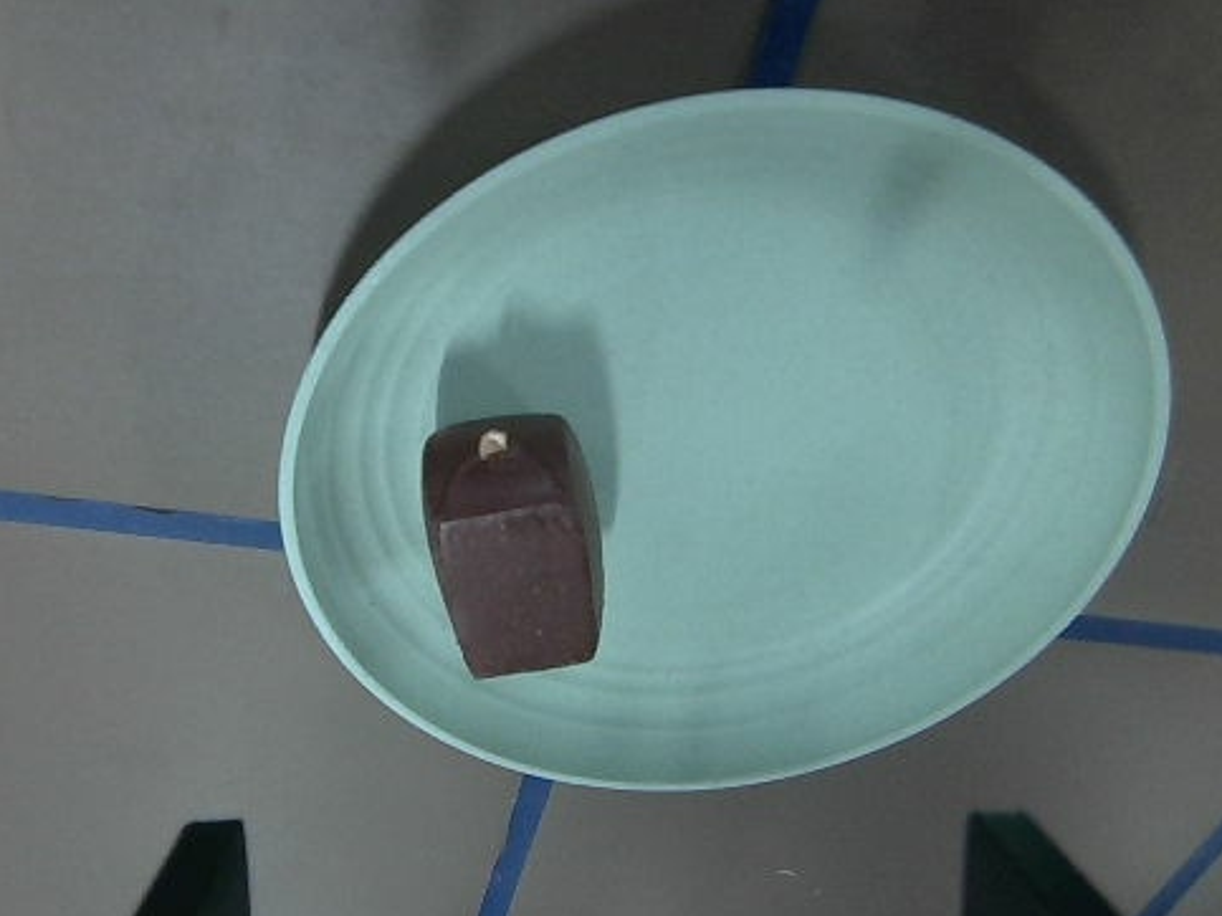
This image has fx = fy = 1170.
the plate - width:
19.1 cm.
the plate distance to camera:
26.6 cm.
